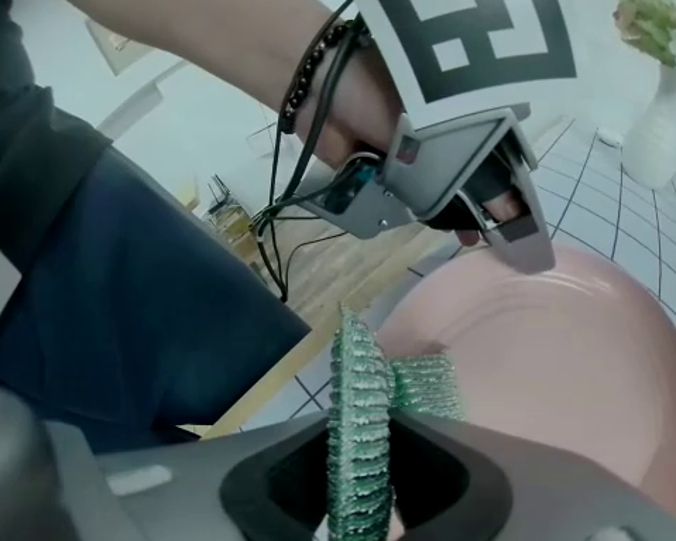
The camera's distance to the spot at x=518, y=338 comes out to 4.2 inches.
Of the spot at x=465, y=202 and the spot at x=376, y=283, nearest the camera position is the spot at x=465, y=202.
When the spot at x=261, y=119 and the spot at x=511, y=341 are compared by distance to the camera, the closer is the spot at x=511, y=341.
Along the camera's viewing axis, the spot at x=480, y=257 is 5.1 inches out.
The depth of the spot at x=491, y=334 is 4.5 inches.
